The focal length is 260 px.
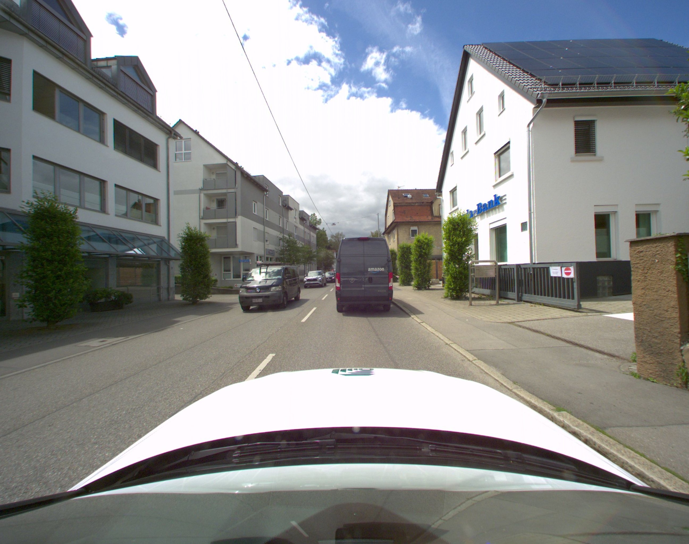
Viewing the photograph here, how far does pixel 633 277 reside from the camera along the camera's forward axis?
11.0ft

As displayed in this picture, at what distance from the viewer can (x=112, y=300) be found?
11.7 metres

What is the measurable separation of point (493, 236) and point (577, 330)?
7.57 meters

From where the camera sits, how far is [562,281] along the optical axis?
25.6ft

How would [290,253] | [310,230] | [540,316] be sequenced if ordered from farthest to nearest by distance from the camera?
[310,230] > [290,253] > [540,316]

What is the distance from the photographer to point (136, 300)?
45.2 feet

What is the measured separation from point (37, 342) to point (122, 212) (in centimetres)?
952

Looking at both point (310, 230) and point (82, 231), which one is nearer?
point (82, 231)

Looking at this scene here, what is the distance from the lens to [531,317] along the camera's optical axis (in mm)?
7107

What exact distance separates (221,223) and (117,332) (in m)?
20.4

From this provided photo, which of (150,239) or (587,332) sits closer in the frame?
(587,332)

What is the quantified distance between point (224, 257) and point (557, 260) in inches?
1116

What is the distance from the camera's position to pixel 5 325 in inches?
322

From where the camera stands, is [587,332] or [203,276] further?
[203,276]

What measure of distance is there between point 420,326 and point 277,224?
30.5 metres

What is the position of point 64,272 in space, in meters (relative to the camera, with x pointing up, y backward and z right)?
(-0.06, -7.52, -8.31)

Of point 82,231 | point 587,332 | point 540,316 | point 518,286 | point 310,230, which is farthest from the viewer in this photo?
point 310,230

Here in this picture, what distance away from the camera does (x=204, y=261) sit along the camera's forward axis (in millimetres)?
13654

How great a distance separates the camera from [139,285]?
30.9 metres

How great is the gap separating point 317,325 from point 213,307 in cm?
735

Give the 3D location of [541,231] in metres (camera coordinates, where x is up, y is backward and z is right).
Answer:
(1.39, -9.33, 6.97)

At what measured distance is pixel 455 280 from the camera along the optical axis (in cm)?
1132

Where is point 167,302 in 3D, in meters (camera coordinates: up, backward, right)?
(-1.80, -14.46, -10.18)
